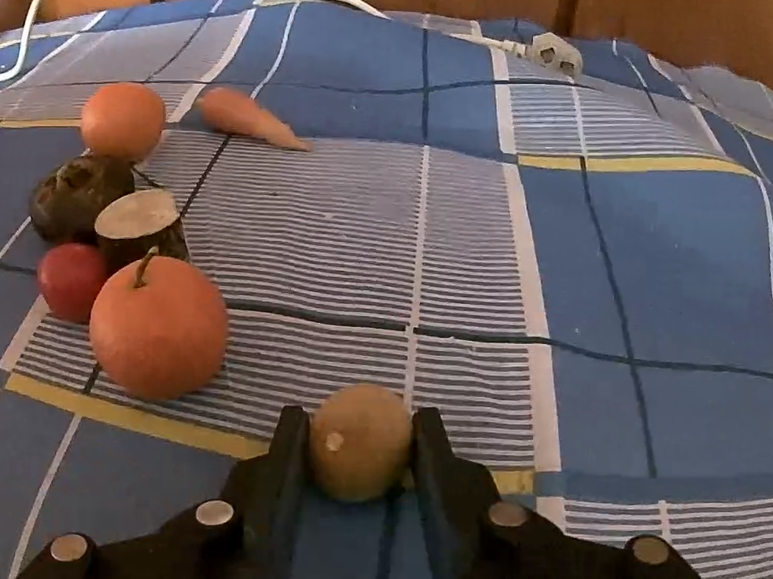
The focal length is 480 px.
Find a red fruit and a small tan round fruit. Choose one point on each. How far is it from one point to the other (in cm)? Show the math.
Red fruit: pixel (70, 271), depth ≈ 13.0 cm
Small tan round fruit: pixel (362, 430), depth ≈ 10.0 cm
Offset in the image plane ≈ 9.7 cm
Depth offset = 13.0 − 10.0 = 3.0 cm
Distance = √(offset in the image plane² + depth offset²) = √(9.7² + 3.0²) = 10.2 cm
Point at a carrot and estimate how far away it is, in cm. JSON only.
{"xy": [232, 111], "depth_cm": 20.8}
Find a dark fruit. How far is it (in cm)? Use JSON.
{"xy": [65, 203], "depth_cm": 15.2}
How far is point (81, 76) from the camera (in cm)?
26.6
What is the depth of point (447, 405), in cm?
12.9
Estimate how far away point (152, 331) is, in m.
0.106
